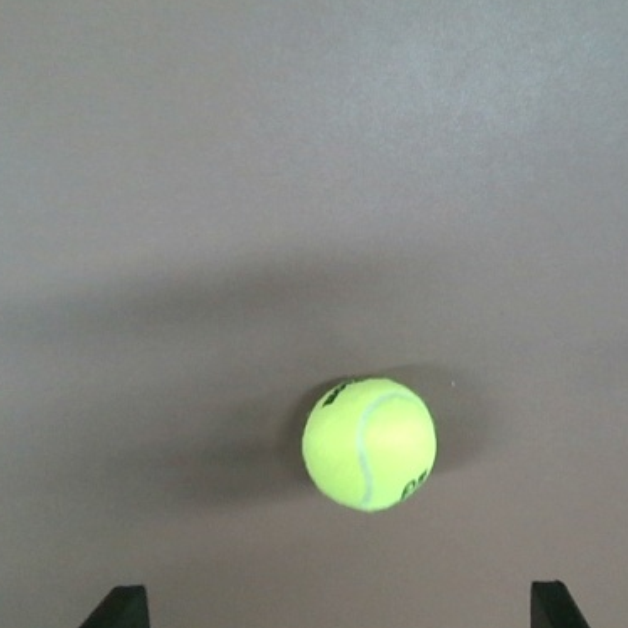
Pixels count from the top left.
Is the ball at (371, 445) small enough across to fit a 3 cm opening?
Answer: no
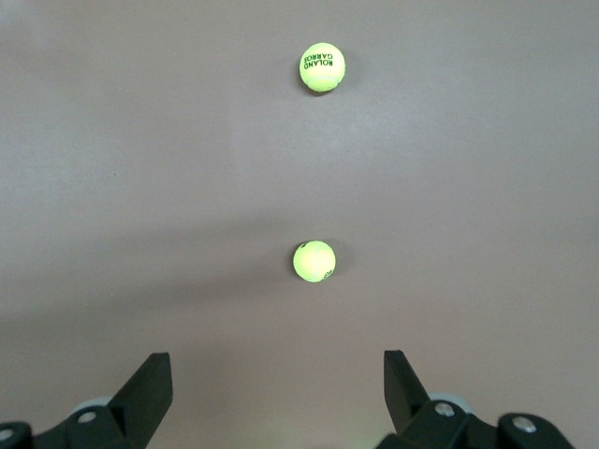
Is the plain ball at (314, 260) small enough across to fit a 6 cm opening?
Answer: no
